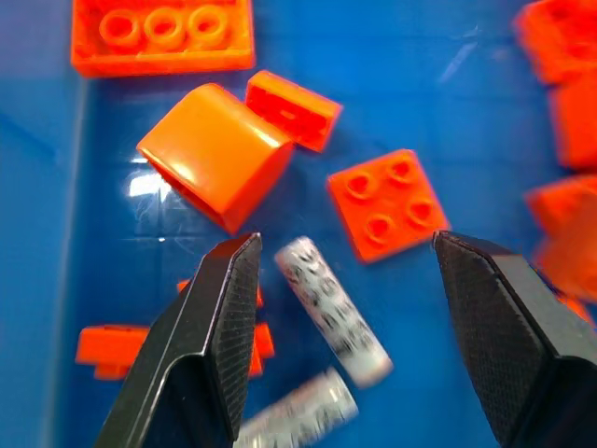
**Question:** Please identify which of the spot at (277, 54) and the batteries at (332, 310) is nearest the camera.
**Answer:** The batteries at (332, 310), it seems.

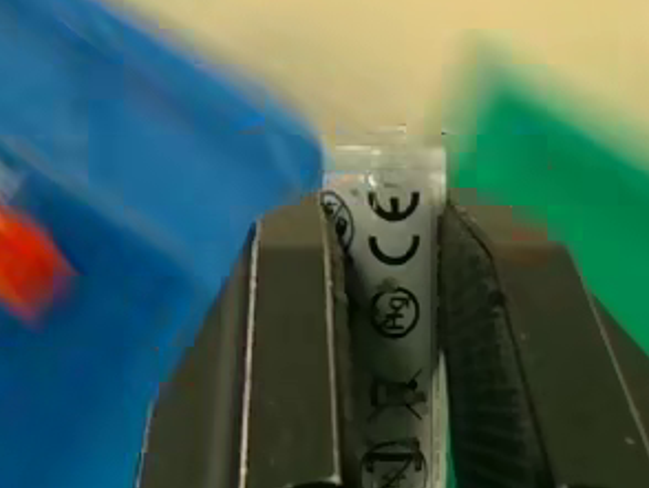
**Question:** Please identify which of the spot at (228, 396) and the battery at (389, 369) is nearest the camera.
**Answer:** The spot at (228, 396), it seems.

